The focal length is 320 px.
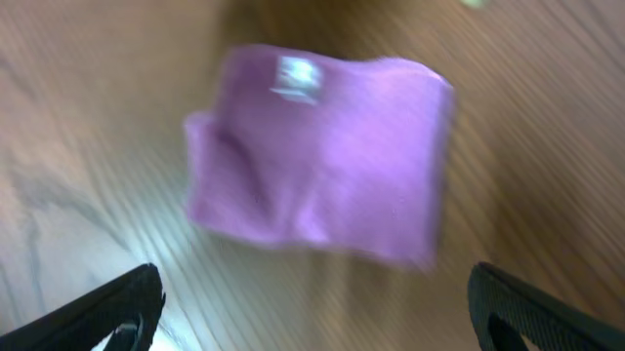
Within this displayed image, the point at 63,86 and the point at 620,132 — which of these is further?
the point at 63,86

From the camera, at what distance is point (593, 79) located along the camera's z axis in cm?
24.4

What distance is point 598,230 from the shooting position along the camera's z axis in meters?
0.220

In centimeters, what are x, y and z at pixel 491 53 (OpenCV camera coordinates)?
(14.6, -9.7, 25.2)

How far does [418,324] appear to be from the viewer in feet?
0.697

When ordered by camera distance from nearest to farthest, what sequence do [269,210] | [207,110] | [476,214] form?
[269,210], [476,214], [207,110]

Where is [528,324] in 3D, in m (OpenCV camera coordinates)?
(0.047, 0.032, 0.068)

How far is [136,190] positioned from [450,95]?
0.829 ft

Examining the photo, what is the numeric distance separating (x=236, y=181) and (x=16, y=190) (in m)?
0.185

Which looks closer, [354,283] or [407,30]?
[354,283]

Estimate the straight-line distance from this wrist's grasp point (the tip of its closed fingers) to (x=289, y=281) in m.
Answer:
0.134

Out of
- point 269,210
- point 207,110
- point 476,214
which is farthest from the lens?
point 207,110

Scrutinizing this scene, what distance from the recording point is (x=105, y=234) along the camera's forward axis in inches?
9.17

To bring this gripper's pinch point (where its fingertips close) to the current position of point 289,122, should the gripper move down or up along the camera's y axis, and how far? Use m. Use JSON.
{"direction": "up", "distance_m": 0.069}

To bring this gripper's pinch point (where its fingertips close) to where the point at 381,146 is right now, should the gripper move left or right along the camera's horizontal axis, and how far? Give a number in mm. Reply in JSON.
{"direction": "right", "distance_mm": 45}

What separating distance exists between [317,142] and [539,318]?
0.155 meters

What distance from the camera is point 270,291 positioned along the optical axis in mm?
221

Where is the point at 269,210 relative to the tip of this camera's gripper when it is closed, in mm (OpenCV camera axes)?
(-25, -12, 105)

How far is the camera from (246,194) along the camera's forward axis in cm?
20.0

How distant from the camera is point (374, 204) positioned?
0.197 m

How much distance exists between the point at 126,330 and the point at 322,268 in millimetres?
152

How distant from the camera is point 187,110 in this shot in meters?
0.252

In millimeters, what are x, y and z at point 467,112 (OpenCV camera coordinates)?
(121, -47, 242)

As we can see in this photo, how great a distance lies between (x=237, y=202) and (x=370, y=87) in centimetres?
11.3

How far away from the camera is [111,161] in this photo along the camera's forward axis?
0.245 meters

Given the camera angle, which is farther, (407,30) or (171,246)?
(407,30)

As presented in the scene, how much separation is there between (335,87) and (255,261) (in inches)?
5.25
